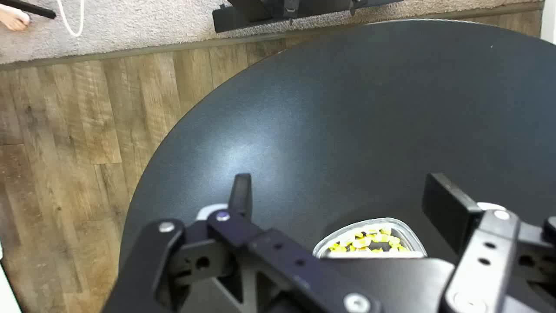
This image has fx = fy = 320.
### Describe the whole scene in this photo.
A dark round table stands on a wood-look floor, with a light carpet along the top edge of the view. On the table is a pale container holding small yellow and white pieces, partly hidden by the black gripper in the foreground. Other items are only partly visible around the edges.

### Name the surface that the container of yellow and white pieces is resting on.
A dark round table

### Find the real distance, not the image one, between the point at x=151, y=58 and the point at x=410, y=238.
1147mm

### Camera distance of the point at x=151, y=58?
1249mm

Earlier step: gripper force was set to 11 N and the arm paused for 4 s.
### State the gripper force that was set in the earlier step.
11 N

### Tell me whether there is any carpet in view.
Yes, along the top.

